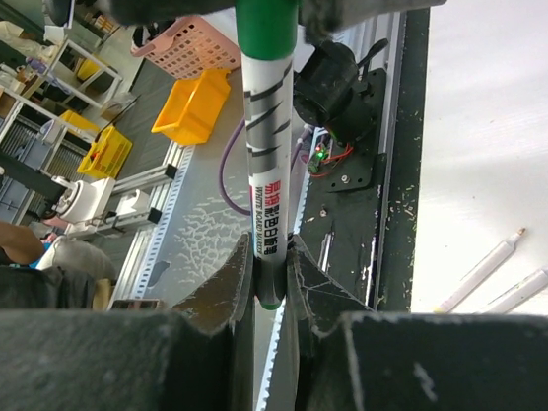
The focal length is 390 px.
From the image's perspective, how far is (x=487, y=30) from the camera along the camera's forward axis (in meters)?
0.470

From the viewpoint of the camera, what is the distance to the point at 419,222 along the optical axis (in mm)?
419

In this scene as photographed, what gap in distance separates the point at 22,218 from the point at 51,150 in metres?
0.627

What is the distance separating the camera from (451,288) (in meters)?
0.367

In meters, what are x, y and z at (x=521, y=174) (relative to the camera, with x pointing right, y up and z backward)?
(0.242, 0.030, -0.369)

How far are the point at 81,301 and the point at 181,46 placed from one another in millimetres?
712

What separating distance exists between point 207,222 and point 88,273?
0.627 meters

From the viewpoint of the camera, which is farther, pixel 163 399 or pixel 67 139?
pixel 67 139

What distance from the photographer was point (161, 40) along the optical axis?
32.15 inches

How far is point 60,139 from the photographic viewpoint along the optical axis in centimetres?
334.1

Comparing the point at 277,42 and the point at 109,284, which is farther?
the point at 109,284

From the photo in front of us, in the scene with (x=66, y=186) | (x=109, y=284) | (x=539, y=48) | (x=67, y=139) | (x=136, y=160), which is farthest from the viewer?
(x=67, y=139)

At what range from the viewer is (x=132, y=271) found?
784mm

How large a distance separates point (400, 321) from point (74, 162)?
3.929 metres

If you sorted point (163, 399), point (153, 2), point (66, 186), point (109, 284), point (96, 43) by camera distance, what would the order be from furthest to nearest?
1. point (96, 43)
2. point (109, 284)
3. point (66, 186)
4. point (153, 2)
5. point (163, 399)

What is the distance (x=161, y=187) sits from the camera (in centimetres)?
86.2

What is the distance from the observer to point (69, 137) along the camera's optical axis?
3524 millimetres

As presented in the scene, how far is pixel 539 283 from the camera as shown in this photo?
319 mm

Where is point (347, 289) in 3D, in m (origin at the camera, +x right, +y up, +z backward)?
(0.084, -0.095, -0.441)

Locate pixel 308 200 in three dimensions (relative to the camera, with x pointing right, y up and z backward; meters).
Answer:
(0.048, 0.007, -0.542)

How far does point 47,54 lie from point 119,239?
4.138 metres

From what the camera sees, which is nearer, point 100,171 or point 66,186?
point 66,186

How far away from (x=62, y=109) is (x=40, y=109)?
1.081 meters
